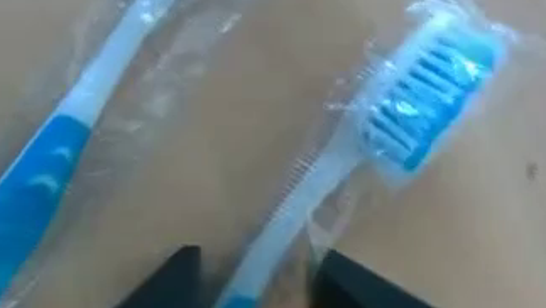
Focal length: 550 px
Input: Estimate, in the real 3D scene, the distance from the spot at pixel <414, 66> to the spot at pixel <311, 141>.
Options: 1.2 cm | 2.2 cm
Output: 2.2 cm
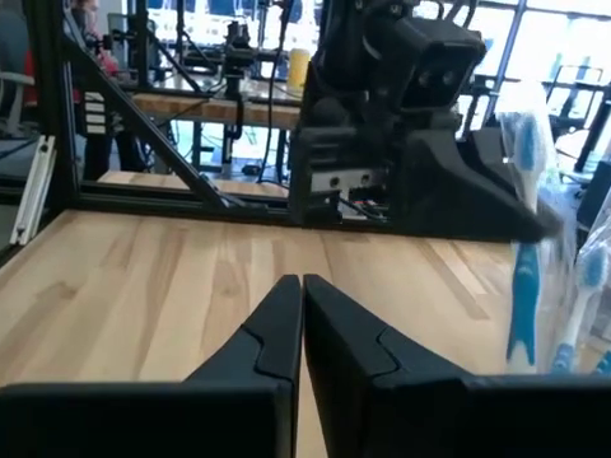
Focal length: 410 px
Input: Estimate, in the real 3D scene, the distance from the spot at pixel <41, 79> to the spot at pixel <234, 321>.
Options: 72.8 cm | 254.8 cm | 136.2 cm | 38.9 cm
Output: 38.9 cm
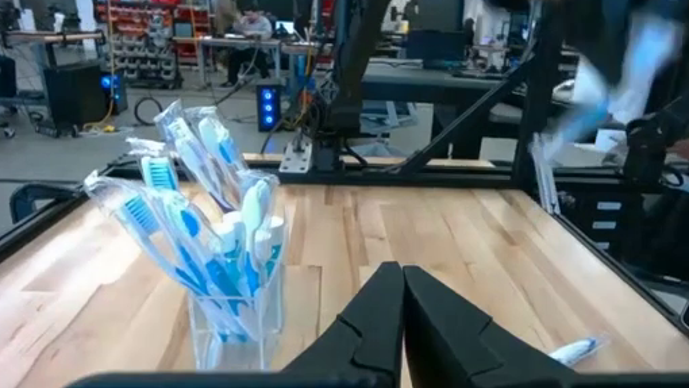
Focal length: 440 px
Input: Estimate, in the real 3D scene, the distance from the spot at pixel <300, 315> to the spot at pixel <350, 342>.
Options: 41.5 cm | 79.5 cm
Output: 41.5 cm
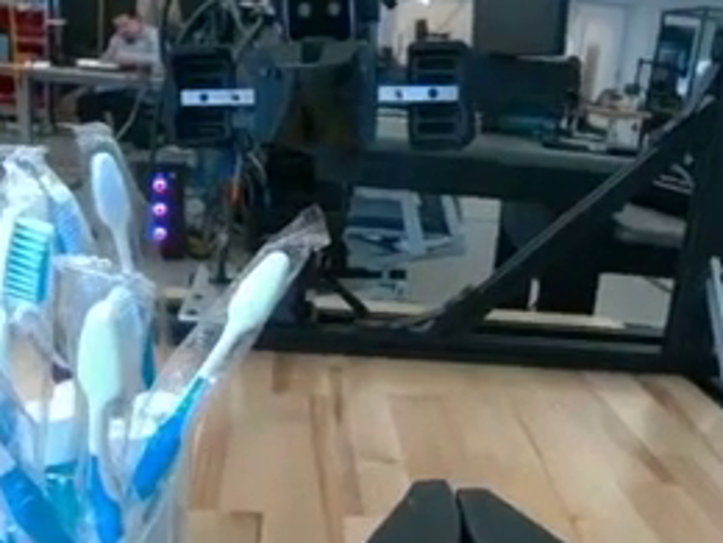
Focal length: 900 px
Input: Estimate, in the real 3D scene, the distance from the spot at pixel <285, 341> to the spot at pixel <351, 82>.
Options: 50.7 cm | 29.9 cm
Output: 29.9 cm
